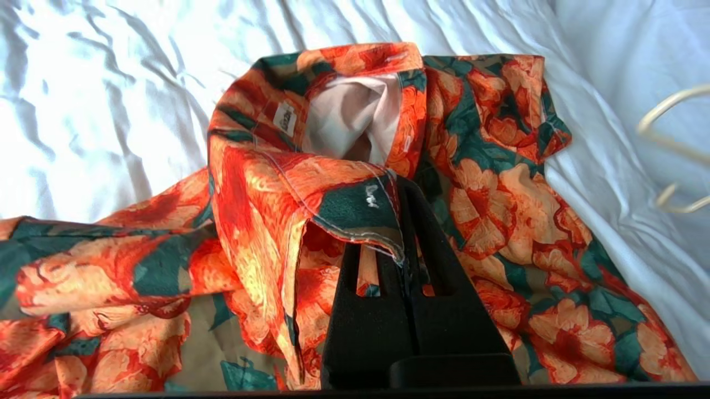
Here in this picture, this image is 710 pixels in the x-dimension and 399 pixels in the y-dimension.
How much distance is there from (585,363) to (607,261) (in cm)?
11.9

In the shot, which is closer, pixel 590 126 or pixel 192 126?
pixel 192 126

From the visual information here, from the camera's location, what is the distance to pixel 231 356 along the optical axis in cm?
26.3

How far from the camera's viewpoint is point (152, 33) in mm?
343

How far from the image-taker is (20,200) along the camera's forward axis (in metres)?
0.264

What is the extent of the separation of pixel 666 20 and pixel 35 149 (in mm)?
1143

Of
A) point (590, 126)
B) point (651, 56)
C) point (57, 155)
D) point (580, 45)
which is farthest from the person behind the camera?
point (580, 45)

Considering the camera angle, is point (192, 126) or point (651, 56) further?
point (651, 56)

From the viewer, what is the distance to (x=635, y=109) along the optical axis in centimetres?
88.2

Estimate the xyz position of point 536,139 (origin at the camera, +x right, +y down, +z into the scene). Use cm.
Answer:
(20.7, -7.8, 40.7)

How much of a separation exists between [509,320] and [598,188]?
0.231 metres

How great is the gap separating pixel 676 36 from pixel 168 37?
3.349ft

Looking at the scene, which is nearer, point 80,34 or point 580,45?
point 80,34

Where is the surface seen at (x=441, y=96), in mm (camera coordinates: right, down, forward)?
(88, -113, 365)

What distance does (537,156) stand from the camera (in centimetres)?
39.9

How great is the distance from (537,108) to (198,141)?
394 millimetres

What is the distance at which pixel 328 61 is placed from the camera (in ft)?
0.987

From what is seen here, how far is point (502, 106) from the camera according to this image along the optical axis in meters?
0.418

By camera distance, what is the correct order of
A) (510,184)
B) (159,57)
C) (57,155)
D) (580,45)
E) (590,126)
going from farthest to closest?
1. (580,45)
2. (590,126)
3. (510,184)
4. (159,57)
5. (57,155)

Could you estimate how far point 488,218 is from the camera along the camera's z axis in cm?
37.2

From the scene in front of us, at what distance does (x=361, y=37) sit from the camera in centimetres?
41.7

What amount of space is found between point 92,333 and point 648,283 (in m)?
0.532

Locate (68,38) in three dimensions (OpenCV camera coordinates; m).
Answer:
(-0.253, -0.151, 0.318)
